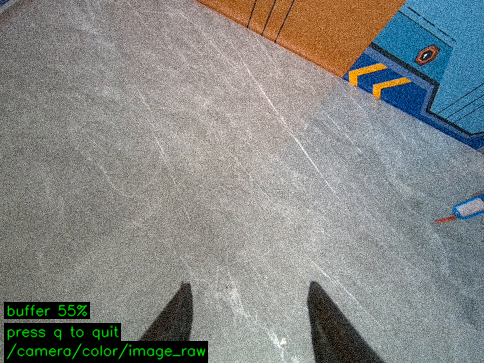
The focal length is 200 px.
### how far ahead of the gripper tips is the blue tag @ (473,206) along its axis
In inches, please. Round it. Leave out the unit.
7

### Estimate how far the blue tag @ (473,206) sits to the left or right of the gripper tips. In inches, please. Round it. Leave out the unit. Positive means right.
13

